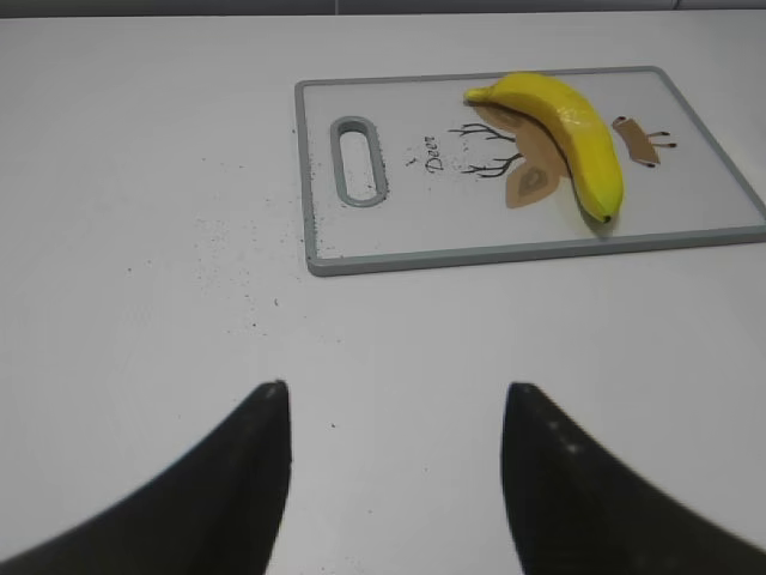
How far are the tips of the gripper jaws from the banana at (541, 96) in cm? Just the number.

43.3

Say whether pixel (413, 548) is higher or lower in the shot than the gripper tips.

lower

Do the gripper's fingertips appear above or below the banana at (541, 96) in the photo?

below

